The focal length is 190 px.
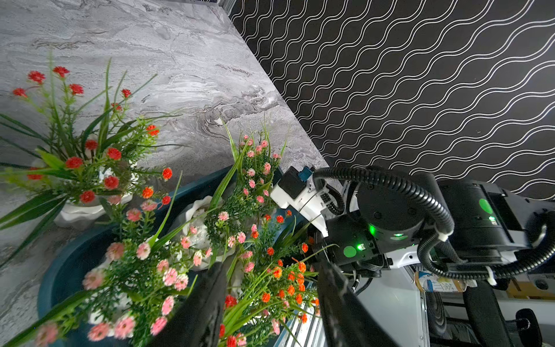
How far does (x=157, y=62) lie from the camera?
1.309ft

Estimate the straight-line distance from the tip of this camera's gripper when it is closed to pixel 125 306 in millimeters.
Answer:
124

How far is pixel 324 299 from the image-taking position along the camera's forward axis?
78 mm

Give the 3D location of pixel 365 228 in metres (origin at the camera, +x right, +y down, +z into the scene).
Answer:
(0.111, 0.072, 0.236)

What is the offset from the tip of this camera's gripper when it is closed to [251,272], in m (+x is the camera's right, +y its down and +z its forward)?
(-0.027, 0.065, 0.128)

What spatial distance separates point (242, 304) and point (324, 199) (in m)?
0.14

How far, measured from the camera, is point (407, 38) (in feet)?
1.55

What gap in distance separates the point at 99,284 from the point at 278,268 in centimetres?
16.2

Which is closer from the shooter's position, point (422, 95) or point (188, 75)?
point (188, 75)

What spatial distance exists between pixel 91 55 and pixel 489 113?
0.81m

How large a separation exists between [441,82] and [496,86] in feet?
0.31

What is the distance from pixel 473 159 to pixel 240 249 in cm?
62.8

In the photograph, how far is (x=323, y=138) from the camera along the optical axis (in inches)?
27.69

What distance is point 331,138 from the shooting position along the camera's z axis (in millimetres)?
688

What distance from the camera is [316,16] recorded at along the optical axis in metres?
0.56

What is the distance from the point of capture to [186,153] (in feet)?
1.20

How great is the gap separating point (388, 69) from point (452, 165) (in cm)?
30.3

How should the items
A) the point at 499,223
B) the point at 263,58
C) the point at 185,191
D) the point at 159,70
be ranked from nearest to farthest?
the point at 499,223, the point at 185,191, the point at 159,70, the point at 263,58

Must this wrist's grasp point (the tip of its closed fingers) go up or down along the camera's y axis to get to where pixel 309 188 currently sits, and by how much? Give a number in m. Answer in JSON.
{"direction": "up", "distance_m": 0.023}

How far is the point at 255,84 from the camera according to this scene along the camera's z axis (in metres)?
0.59

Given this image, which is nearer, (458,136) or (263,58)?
(458,136)

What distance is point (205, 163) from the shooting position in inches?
15.21

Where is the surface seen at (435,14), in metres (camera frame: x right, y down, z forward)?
(0.359, -0.312, 0.428)

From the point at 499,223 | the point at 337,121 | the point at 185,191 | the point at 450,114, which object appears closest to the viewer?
the point at 499,223

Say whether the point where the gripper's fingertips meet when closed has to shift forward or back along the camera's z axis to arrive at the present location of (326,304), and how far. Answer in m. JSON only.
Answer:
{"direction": "back", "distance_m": 0.019}

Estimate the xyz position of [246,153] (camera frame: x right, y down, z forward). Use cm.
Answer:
(-3.6, -1.5, 25.6)

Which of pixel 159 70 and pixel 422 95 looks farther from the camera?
pixel 422 95
